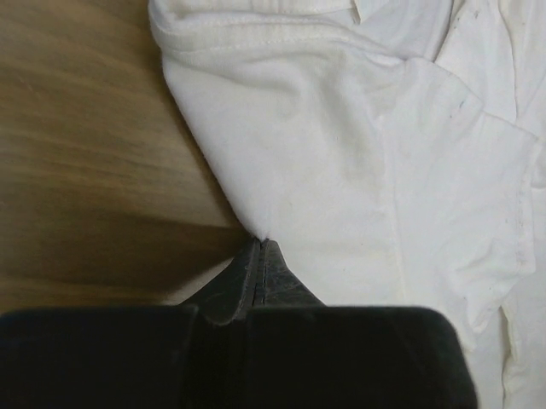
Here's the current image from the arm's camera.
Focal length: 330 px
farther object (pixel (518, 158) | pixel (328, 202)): Pixel (518, 158)
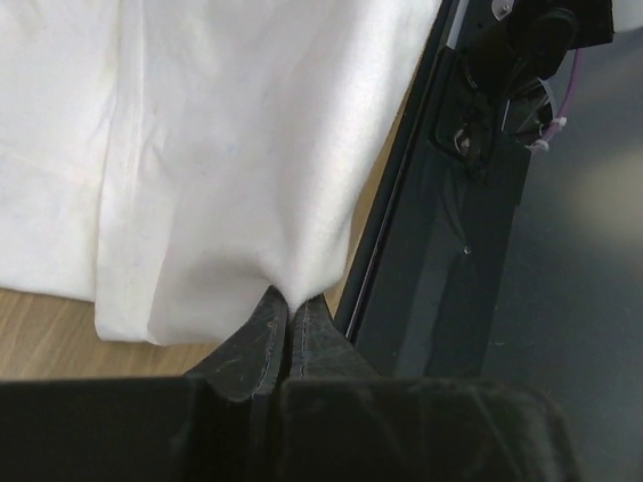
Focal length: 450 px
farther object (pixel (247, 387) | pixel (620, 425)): Pixel (620, 425)
